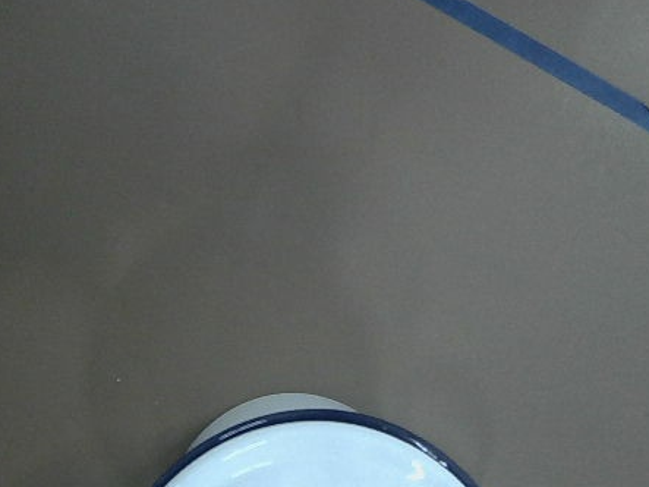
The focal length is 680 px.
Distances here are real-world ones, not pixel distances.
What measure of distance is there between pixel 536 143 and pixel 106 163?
7.21 inches

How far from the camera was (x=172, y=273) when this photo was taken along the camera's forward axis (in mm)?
278

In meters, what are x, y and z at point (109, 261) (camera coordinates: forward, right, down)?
(0.276, -0.089, 0.008)

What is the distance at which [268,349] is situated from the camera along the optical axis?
279 mm

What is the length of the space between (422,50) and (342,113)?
4.5 cm

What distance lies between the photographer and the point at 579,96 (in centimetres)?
30.5

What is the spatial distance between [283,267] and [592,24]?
0.172 meters

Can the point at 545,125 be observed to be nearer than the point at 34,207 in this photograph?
No

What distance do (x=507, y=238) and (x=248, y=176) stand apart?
113 mm

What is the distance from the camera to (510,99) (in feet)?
0.989

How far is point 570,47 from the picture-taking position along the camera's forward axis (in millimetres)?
307

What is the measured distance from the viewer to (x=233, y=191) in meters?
0.285

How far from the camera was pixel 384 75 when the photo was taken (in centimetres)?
29.6

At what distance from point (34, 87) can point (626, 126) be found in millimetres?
253

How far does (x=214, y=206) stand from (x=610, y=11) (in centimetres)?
19.2

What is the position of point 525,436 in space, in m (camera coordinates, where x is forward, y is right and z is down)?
(0.287, 0.083, 0.080)

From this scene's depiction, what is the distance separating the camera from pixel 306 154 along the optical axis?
289mm

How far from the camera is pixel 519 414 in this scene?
0.945 ft

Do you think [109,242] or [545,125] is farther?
[545,125]

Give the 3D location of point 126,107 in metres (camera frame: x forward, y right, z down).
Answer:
(0.283, -0.083, -0.057)

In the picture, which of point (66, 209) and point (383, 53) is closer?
point (66, 209)
